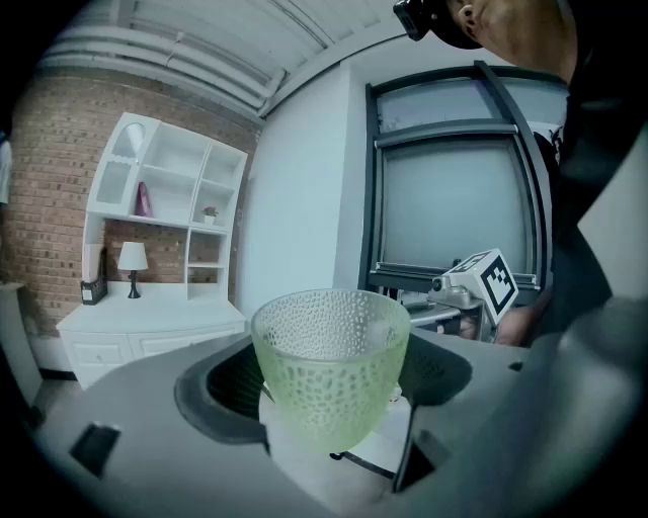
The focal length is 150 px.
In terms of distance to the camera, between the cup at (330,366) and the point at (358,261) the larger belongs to the point at (358,261).
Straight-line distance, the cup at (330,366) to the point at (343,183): 70.3 cm.
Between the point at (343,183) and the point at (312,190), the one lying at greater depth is the point at (312,190).
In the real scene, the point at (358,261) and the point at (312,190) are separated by 44.0 cm, point to point.
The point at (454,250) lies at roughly 62.1 cm from the camera.
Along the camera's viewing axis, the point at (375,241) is 79.7 cm out.
